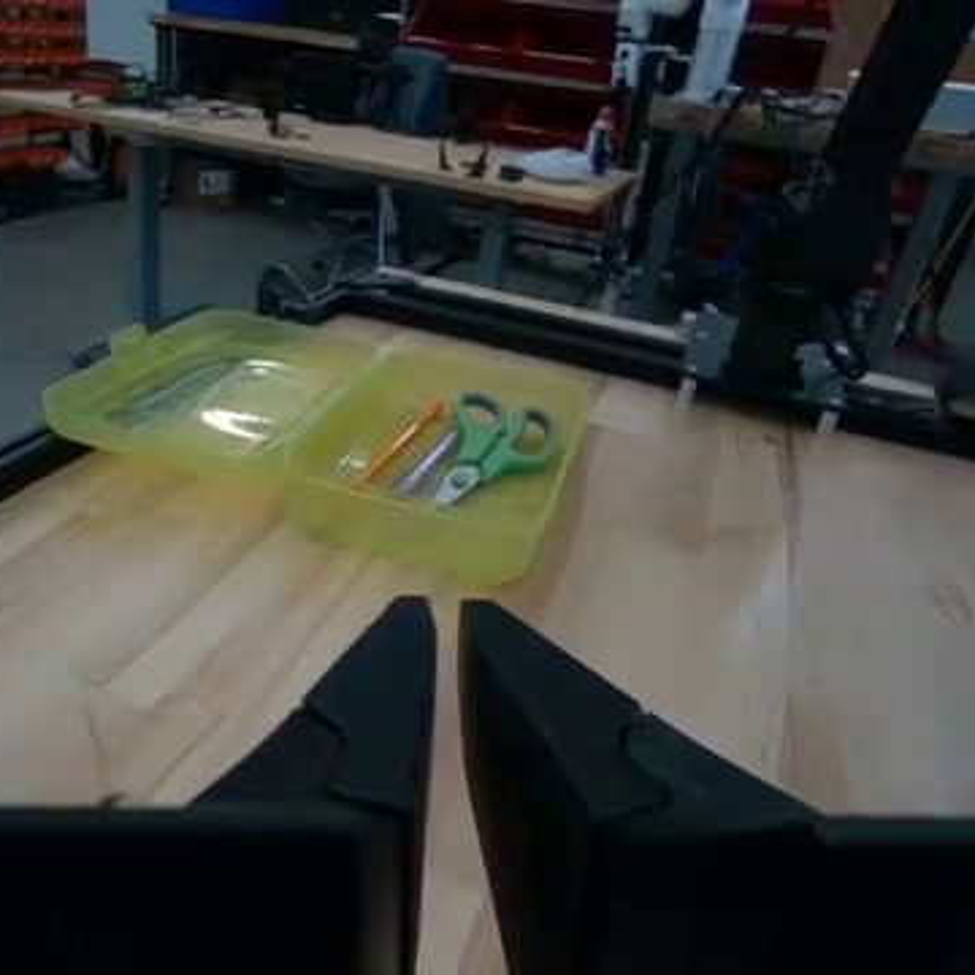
Is the statement 'the green-handled scissors at (494, 456) is to the left of the gripper, as the camera sees it' false or true?
[A] true
[B] false
[B] false
To close up the packing gap between the gripper and the green-handled scissors at (494, 456), which direction should the green-handled scissors at (494, 456) be pushed, as seen from the camera, right or left?
[A] right
[B] left
[B] left
